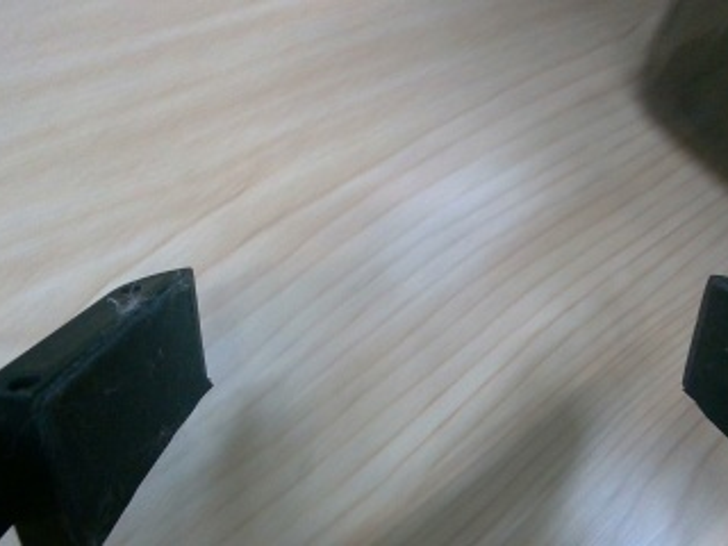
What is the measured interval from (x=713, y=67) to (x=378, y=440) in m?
0.179

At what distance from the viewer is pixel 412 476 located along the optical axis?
10.5 cm

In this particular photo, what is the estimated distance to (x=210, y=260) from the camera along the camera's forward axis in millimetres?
127

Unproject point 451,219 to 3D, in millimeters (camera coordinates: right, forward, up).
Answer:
(25, 136, 15)

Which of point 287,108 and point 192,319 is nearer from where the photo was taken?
point 192,319

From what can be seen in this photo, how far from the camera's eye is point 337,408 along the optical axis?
11.1 cm

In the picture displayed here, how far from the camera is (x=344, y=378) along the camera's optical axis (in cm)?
11.4

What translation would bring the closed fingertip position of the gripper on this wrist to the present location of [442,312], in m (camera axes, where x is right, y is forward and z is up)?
(0.002, 0.011, -0.004)

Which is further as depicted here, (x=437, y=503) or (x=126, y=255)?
(x=126, y=255)

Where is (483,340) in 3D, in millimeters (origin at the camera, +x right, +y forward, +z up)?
(30, 120, -17)

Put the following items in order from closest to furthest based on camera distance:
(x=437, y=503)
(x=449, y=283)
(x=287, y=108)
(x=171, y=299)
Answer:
(x=171, y=299) < (x=437, y=503) < (x=449, y=283) < (x=287, y=108)

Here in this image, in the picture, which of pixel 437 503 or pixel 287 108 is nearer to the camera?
pixel 437 503

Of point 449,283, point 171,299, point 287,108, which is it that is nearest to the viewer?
point 171,299

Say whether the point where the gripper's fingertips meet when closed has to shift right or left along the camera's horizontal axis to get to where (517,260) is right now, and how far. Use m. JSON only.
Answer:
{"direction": "right", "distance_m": 0.024}

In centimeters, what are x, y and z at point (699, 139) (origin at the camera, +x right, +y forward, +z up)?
(11.0, 15.4, 4.4)

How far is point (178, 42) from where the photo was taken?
0.164 metres

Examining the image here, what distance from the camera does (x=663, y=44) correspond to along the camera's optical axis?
17.5 centimetres

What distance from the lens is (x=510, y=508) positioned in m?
0.103

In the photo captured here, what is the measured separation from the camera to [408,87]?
0.159m

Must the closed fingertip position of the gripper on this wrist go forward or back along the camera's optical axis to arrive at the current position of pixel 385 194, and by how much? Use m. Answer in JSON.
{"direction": "forward", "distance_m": 0.027}

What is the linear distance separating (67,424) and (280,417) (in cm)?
5.6

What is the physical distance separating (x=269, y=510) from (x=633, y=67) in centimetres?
18.0

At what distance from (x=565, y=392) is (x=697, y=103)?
11.9 cm

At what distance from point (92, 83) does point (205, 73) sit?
1.31 inches

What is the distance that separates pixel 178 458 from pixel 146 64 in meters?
0.121

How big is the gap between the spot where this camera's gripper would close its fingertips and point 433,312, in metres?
0.012

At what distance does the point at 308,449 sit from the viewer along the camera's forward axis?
0.351ft
